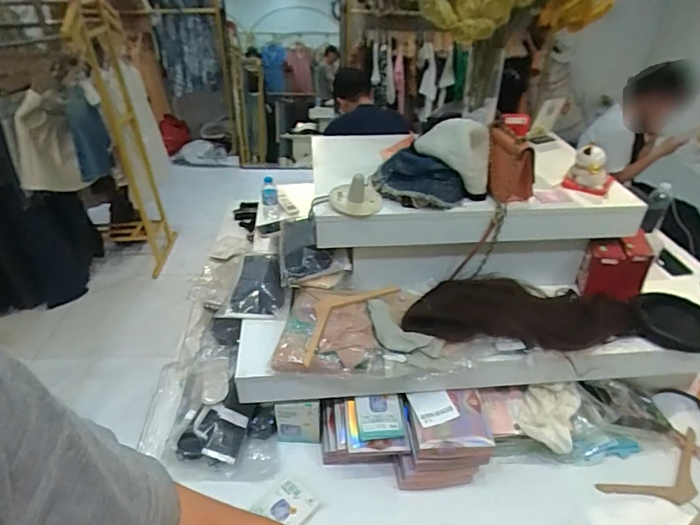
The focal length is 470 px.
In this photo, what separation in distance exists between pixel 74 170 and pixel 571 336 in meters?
1.755

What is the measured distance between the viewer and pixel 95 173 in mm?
1820

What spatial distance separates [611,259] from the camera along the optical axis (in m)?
1.204

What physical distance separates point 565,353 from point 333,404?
2.012ft

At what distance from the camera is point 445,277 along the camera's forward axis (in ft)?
4.358

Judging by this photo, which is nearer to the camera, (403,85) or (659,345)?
(659,345)

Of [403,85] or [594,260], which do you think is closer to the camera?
[594,260]

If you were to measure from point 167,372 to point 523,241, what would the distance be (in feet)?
3.738

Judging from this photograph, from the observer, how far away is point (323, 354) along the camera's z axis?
3.700ft

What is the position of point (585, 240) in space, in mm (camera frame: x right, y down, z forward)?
(601, -57, 1198)

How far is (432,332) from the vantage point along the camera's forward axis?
1.187 meters

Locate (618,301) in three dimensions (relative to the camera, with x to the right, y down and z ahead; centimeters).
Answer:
(69.9, 10.2, 122.2)

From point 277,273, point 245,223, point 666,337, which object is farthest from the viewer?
point 245,223

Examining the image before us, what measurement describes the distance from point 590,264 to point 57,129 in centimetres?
182.2

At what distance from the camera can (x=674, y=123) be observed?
1.696 metres

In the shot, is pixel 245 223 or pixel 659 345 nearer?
pixel 659 345

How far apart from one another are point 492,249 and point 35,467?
3.722ft

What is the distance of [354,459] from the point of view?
126.5 cm

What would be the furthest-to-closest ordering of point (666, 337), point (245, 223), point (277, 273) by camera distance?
point (245, 223)
point (277, 273)
point (666, 337)

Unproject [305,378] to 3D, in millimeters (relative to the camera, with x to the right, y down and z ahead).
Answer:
(-109, 284, 1146)

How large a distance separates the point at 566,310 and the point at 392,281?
0.465 metres

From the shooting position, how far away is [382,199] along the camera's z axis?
46.91 inches

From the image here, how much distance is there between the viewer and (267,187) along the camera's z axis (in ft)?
5.416
